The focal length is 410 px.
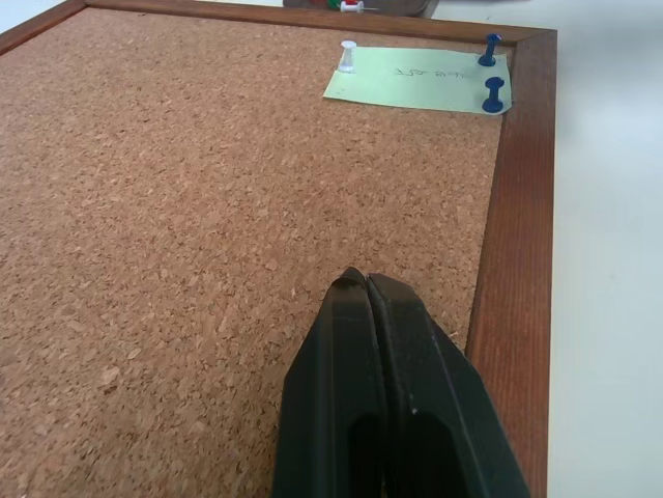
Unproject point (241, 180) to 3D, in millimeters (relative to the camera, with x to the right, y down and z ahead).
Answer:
(-31, -25, 140)

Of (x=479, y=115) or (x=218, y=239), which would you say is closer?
(x=218, y=239)

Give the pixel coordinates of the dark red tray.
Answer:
(400, 7)

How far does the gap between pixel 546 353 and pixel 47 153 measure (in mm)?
184

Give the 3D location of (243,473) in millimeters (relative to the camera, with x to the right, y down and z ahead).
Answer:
(-18, 45, 83)

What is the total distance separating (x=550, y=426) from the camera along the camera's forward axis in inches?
3.76

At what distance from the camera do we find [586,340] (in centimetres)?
10.8

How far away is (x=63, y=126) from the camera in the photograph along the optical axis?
0.17 metres

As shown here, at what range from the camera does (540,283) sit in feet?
0.35

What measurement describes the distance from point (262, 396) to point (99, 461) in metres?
0.04

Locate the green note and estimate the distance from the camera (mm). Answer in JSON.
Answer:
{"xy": [414, 80], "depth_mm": 177}

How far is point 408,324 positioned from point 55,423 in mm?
82

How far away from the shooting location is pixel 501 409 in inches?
3.47

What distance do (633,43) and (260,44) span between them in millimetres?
194

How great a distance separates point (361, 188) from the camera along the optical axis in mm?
135

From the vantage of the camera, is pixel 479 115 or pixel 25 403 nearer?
pixel 25 403

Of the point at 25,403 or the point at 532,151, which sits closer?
the point at 25,403

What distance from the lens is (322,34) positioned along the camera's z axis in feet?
0.69

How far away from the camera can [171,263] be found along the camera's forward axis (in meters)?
0.12
